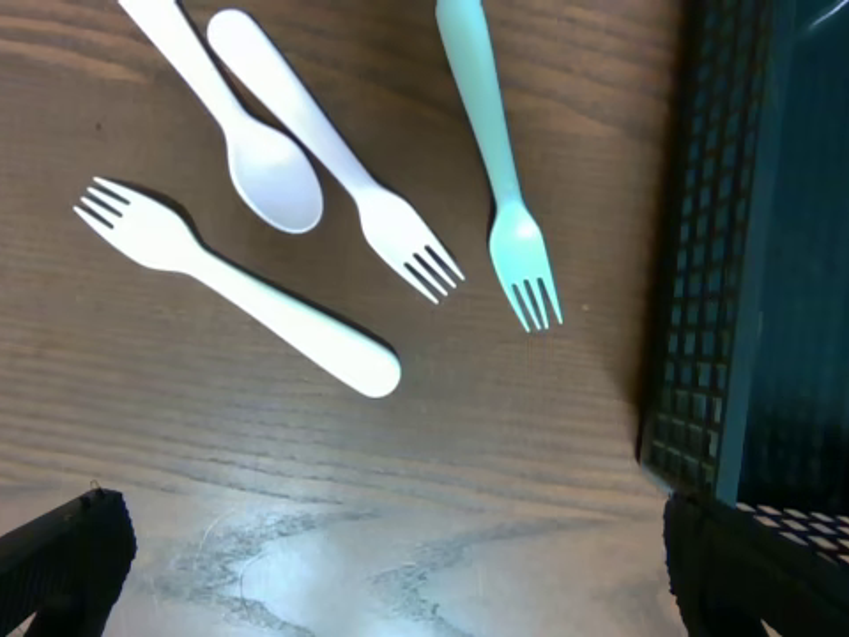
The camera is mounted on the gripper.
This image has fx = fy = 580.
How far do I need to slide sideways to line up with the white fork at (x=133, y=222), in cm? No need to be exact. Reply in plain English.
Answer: For the white fork at (x=133, y=222): 11 cm left.
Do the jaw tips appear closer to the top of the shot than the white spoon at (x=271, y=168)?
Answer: No.
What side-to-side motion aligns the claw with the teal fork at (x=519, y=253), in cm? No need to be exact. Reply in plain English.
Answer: Looks like 6 cm right.
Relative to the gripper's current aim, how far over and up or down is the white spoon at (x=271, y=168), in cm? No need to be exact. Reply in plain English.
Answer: 5 cm left and 2 cm up.
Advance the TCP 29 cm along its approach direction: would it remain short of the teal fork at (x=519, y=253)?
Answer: no
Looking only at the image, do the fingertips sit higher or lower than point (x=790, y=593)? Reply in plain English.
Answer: In the image, the fingertips appear higher than point (x=790, y=593).
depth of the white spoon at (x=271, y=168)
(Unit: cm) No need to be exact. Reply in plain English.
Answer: About 25 cm from the camera.
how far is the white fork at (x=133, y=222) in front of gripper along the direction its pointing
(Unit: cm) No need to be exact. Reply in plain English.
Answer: 17 cm ahead.
